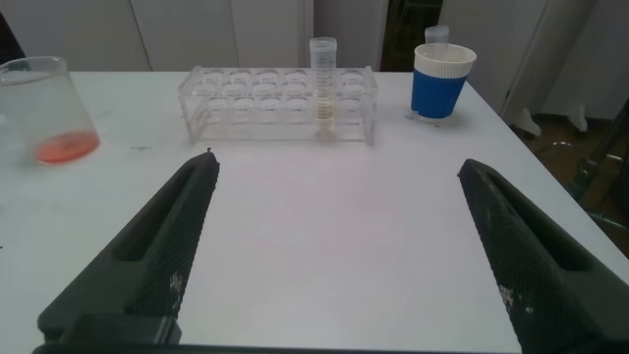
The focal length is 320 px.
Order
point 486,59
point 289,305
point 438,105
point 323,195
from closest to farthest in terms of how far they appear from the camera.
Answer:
point 289,305 → point 323,195 → point 438,105 → point 486,59

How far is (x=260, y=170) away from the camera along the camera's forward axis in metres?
0.373

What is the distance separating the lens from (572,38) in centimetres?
154.1

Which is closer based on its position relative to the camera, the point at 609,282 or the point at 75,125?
the point at 609,282

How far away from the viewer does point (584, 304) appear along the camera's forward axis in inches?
2.65

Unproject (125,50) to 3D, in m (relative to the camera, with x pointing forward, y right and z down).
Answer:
(1.330, -0.786, -0.547)

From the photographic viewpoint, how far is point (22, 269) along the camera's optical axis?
273 mm

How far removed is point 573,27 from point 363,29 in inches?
42.87

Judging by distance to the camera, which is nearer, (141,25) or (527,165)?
(527,165)

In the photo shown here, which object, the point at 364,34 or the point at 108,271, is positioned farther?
the point at 364,34

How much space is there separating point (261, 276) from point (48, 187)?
0.280m

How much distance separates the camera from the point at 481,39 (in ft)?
4.646

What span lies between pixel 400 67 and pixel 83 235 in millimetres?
2499

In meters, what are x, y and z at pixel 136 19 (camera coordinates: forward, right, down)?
(1.287, -0.717, -0.658)

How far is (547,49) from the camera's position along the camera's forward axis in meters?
1.451

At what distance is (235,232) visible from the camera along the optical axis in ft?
0.992

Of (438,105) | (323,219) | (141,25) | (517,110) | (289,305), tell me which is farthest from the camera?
(517,110)

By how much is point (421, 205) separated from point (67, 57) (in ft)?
4.879

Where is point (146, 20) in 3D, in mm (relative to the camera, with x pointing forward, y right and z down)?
(1282, -670, -651)

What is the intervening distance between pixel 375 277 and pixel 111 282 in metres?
0.224

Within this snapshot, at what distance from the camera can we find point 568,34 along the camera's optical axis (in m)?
1.494

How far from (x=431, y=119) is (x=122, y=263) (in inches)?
17.81

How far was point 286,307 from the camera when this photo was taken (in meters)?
0.246
